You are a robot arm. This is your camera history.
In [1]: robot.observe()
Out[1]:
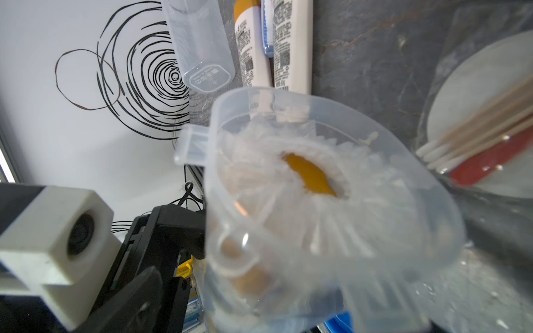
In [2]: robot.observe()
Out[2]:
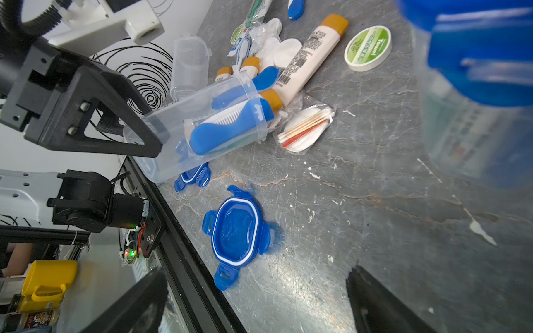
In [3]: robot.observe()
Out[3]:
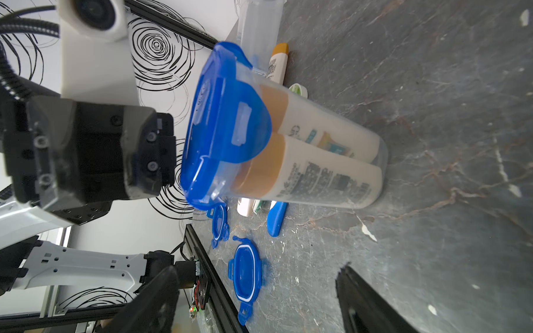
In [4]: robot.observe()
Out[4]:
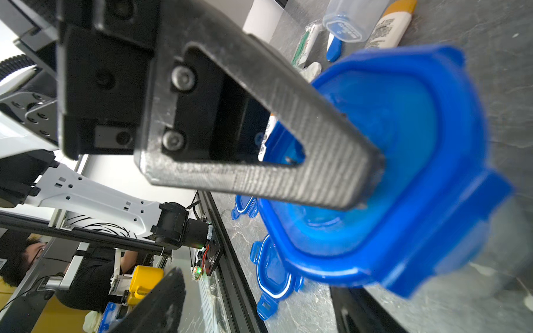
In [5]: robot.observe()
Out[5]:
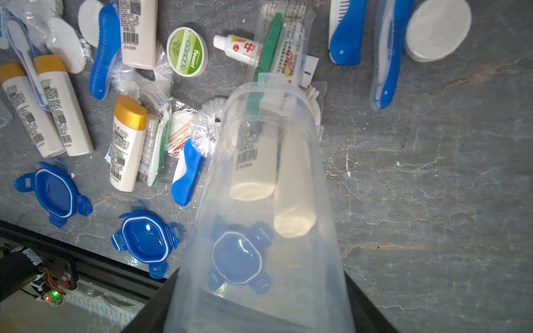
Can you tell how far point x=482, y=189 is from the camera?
About 20.5 centimetres.
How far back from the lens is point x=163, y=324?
About 5.9 centimetres.
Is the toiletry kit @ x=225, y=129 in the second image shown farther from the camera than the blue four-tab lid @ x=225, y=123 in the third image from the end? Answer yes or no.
Yes.
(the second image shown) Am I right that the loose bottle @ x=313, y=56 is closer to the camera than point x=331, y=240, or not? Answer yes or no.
No.
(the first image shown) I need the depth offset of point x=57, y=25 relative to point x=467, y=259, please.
About 26.9 centimetres.
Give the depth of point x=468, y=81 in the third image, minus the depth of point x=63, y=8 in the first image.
-24.0 centimetres.
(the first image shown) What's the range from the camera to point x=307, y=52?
About 14.9 centimetres.
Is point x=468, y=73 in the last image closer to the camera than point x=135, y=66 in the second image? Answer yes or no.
Yes.
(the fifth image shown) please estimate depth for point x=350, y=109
About 20.7 centimetres.
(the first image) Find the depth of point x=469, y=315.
About 10.8 centimetres.
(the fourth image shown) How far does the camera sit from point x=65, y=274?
About 66.1 centimetres.
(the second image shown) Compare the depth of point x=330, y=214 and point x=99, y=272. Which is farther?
Point x=99, y=272.
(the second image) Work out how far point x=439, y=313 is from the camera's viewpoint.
About 13.6 centimetres.
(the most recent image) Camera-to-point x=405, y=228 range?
About 23.0 centimetres.
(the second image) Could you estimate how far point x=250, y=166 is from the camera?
About 28.3 centimetres.
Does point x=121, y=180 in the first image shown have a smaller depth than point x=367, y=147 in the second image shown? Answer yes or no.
No.
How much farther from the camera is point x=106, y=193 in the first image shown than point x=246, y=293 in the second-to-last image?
22.8 centimetres.
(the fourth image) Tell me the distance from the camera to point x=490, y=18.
About 18.0 centimetres.
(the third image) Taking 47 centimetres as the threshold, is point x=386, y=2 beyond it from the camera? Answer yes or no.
No.
